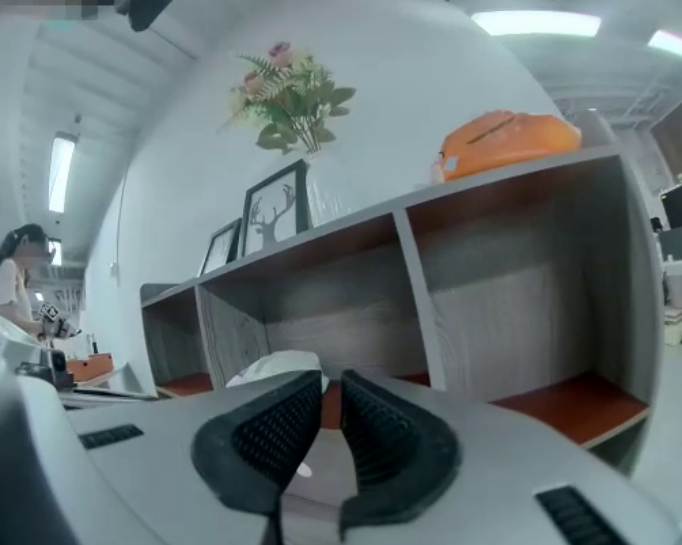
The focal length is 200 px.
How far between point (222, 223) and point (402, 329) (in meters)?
0.48

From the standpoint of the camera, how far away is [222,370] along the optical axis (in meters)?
0.28

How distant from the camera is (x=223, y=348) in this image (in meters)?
0.30

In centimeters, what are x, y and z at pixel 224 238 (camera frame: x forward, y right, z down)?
(43.4, -26.9, -7.9)

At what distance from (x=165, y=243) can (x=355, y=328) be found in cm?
77.1

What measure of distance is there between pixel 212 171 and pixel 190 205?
13.7 centimetres

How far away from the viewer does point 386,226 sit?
214 mm

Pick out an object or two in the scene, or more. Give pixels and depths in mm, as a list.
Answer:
- tissue pack (277, 364): 249 mm

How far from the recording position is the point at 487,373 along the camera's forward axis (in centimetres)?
23.9

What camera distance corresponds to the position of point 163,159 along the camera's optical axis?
0.73m

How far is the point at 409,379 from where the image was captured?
270mm

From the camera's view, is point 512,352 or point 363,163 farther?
point 363,163

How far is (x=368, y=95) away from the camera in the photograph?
33.1 centimetres

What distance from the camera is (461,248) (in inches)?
10.25

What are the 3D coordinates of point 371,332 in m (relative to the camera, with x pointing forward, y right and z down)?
(0.310, 0.048, 0.093)

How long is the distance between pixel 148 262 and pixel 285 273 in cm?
80.9

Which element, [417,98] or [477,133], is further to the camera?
[417,98]
